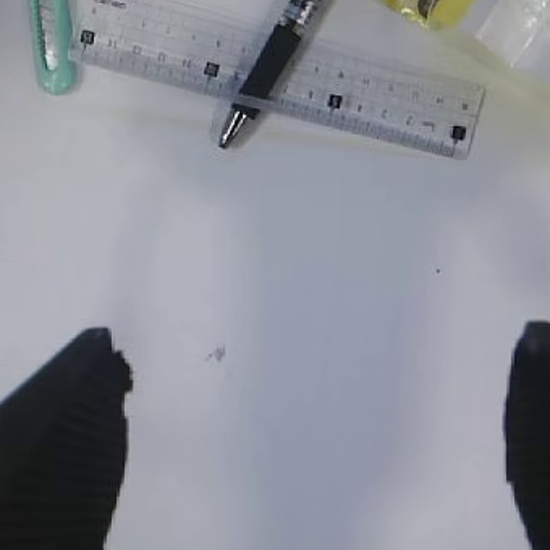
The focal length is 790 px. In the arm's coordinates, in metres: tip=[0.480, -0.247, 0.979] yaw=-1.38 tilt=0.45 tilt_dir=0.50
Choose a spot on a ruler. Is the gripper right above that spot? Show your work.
Ruler: at (139, 34)
Spot straight below the gripper: (370, 244)
Error right in the image ≈ -0.090 m
Error up in the image ≈ 0.083 m
Image right, in the arm's axes = (cos(yaw), sin(yaw)) = (cos(-1.38), sin(-1.38)) = (0.190, -0.982)
Image up, in the arm's axes = (-sin(yaw), cos(yaw)) = (0.982, 0.190)
Move = error right × image right + error up × image up = -0.090 × (0.190, -0.982) + 0.083 × (0.982, 0.190) = (0.064, 0.104) m
Target = tip + move = (0.480, -0.247) + (0.064, 0.104) = (0.544, -0.143) m
Distance to move = √(0.064² + 0.104²) = 0.122 m
Lined up (within 0.02 m)? 0.122 ≥ 0.02, so no
